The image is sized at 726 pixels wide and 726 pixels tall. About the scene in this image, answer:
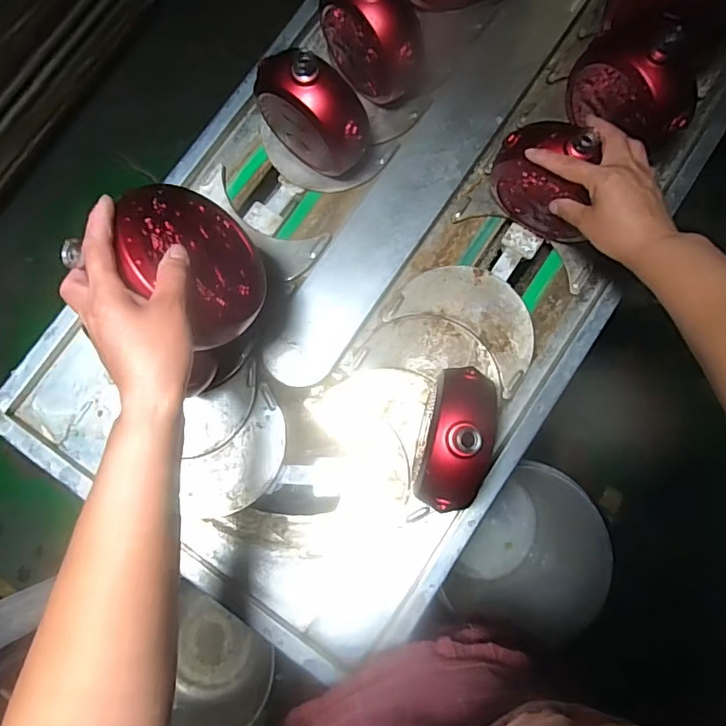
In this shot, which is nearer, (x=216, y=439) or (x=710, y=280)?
(x=710, y=280)

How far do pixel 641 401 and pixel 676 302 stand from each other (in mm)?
857

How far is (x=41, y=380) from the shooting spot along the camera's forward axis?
60.3cm

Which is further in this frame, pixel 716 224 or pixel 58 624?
pixel 716 224

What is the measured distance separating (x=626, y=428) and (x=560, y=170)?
87.1 centimetres

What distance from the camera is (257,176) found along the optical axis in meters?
0.641

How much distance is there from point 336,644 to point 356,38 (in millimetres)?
666

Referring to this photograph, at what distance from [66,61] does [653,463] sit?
159.6 cm

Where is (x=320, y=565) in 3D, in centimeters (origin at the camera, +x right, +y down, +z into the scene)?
(-5.0, 23.8, 60.6)

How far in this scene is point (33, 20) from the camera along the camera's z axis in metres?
1.050

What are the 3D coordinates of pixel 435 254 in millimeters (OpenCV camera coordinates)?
(88, -132, 622)

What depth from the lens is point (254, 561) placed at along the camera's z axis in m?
0.578

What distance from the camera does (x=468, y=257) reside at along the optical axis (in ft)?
2.031

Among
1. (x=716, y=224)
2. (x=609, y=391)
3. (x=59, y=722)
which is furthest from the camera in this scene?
(x=609, y=391)

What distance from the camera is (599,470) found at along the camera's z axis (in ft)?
4.025

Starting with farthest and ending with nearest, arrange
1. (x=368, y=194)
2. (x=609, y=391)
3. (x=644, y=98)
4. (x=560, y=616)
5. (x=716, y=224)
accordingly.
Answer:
(x=609, y=391) > (x=716, y=224) > (x=560, y=616) > (x=368, y=194) > (x=644, y=98)

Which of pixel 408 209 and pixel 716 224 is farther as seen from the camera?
pixel 716 224

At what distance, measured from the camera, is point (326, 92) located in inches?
20.53

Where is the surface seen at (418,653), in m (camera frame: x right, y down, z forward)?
(0.052, 0.273, 0.489)

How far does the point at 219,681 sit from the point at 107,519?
0.981 metres

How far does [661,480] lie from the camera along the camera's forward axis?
3.633ft

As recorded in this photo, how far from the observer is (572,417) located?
1.289 meters

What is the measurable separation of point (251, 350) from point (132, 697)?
1.215 ft
